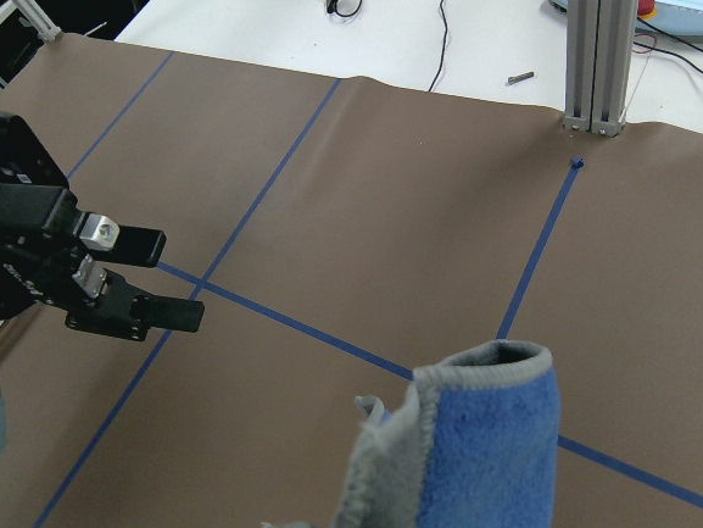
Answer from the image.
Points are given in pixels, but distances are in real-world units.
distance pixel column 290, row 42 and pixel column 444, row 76 approximately 37.0 centimeters
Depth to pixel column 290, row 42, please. approximately 117.8 centimeters
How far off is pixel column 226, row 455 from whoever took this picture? approximately 63.8 centimeters
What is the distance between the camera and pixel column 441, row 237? approximately 69.9 centimeters
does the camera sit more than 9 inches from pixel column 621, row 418 yes
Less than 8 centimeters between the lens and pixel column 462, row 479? no
